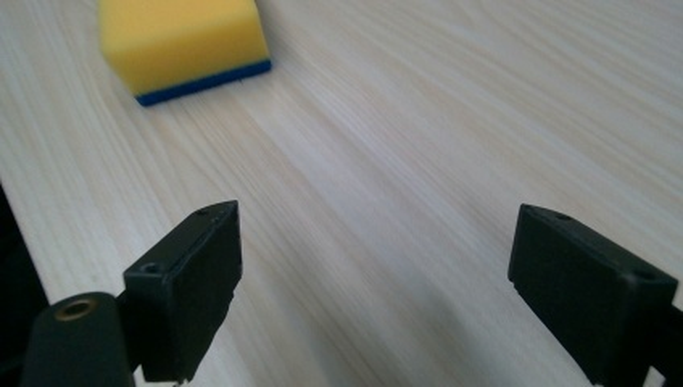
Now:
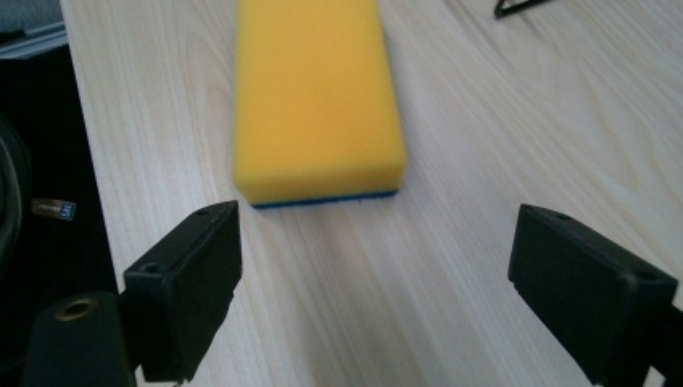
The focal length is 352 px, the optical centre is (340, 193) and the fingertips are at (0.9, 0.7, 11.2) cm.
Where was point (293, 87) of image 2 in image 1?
out of view
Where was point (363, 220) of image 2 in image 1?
[251, 99]
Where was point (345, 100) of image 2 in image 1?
out of view
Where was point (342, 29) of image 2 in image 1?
out of view
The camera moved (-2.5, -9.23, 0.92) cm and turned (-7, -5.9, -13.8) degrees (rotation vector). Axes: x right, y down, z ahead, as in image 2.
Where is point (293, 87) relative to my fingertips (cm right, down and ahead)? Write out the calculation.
In image 1: out of view, so can't triangulate
Estimated depth ≈ 15.0 cm
Right of the camera = (x - centre x) · depth / focal length = (293 - 340) · 15.0 / 352 = -2.0 cm
Down from the camera = (y - centre y) · depth / focal length = (87 - 193) · 15.0 / 352 = -4.5 cm
Offset = (right, down, depth) - fingertips = (-2.0, -4.5, 15.0) - (0.9, 0.7, 11.2) = (-2.9, -5.2, 3.8) cm
If I closed now, would that point be between the fingertips? no
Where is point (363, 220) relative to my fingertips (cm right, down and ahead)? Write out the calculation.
In image 1: (251, 99)
Lens distortion: small
Corrected for the turn = (251, 99) rotated by (7, 5.9, 13.8) degrees = (316, 39)
Parallax in y = 39 - 220 = -181 px
Pixels from centre = 39 - 193 = -154 px
Depth = (focal length · move down - pixels from centre · move ahead) / parallax = (352 · (-9.23) - (-154) · 0.92) / (-181) = (-3248.96 - (-141.68)) / (-181) = -3107.28 / (-181) = 17.2 cm
Right of the camera = (x - centre x) · depth / focal length = (363 - 340) · 17.2 / 352 = 1.1 cm
Down from the camera = (y - centre y) · depth / focal length = (220 - 193) · 17.2 / 352 = 1.3 cm
Offset = (right, down, depth) - fingertips = (1.1, 1.3, 17.2) - (0.9, 0.7, 11.2) = (0.2, 0.6, 6.0) cm
If I closed now, would that point be between the fingertips? no
